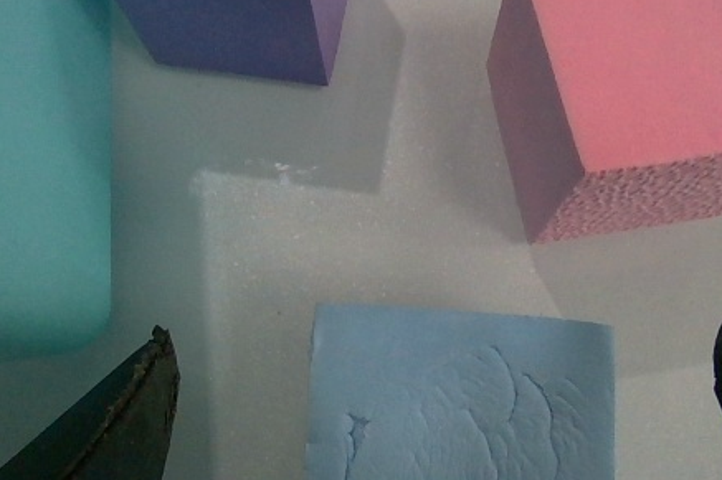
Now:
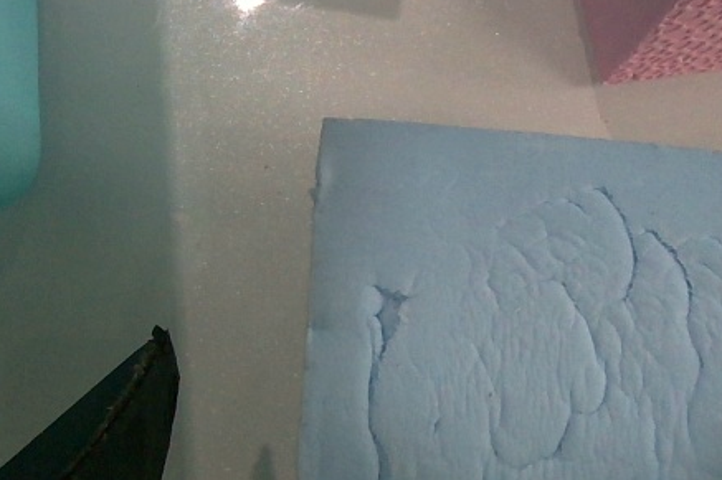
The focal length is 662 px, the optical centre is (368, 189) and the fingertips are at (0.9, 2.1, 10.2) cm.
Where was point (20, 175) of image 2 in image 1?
[96, 325]
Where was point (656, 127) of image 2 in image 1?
[574, 274]
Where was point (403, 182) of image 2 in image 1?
[367, 345]
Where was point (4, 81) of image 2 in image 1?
[89, 258]
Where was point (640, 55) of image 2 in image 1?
[551, 228]
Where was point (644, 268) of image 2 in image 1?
[521, 399]
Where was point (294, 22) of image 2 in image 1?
[301, 198]
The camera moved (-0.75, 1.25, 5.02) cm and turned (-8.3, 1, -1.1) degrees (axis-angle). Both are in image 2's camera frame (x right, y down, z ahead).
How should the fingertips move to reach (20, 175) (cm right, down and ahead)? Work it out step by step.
Match in image 1: (96, 325)
Lens distortion: small
Without the rotation = (96, 325) rotated by (8.3, -1, 1.1) degrees = (86, 223)
Disparity in x = 86 - 20 = 66 px
Pixels from centre = 86 - 368 = -282 px
Depth = (focal length * move right - pixels from centre * move ahead) / disparity = (662 * (-0.75) - (-282) * 5.02) / 66 = (-496.5 - (-1415.64)) / 66 = 919.14 / 66 = 13.9 cm
Right of the camera = (x - centre x) * depth / focal length = (20 - 368) * 13.9 / 662 = -7.3 cm
Down from the camera = (y - centre y) * depth / focal length = (175 - 189) * 13.9 / 662 = -0.3 cm
Offset = (right, down, depth) - fingertips = (-7.3, -0.3, 13.9) - (0.9, 2.1, 10.2) = (-8.2, -2.4, 3.7) cm
Would the fingertips close on that exact spot? no
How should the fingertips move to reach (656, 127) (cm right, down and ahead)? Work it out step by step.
Match in image 1: (574, 274)
Lens distortion: small
Without the rotation = (574, 274) rotated by (8.3, -1, 1.1) degrees = (559, 181)
Disparity in x = 559 - 656 = -97 px
Pixels from centre = 559 - 368 = 191 px
Depth = (focal length * move right - pixels from centre * move ahead) / disparity = (662 * (-0.75) - 191 * 5.02) / (-97) = (-496.5 - 958.82) / (-97) = -1455.32 / (-97) = 15.0 cm
Right of the camera = (x - centre x) * depth / focal length = (656 - 368) * 15.0 / 662 = 6.5 cm
Down from the camera = (y - centre y) * depth / focal length = (127 - 189) * 15.0 / 662 = -1.4 cm
Offset = (right, down, depth) - fingertips = (6.5, -1.4, 15.0) - (0.9, 2.1, 10.2) = (5.6, -3.5, 4.8) cm
Would the fingertips close on that exact spot? no
